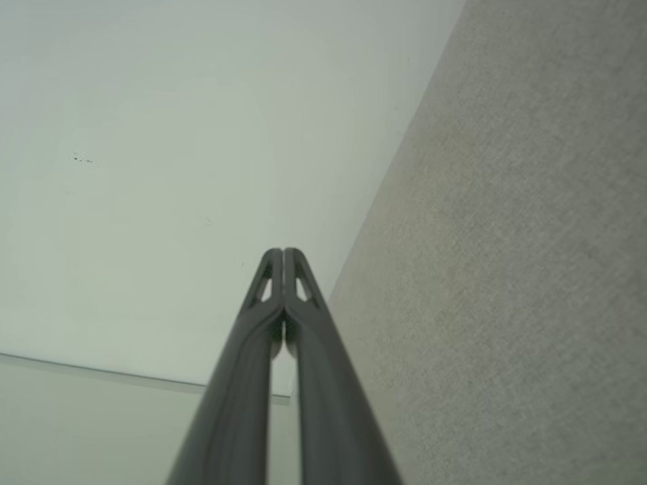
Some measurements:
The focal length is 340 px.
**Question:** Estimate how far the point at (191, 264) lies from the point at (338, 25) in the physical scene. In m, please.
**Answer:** The distance is about 0.556 m.

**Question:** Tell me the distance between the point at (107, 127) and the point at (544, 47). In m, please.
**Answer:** Looks like 0.622 m.

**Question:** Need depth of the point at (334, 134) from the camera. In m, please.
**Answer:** Estimated at 0.591 m.

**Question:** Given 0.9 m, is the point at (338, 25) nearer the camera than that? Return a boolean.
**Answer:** True

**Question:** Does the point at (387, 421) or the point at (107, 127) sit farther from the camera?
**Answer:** The point at (107, 127) is the more distant one.

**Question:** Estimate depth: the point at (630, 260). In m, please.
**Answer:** I'd say 0.143 m.

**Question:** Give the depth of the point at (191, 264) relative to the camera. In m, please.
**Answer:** I'd estimate 0.740 m.

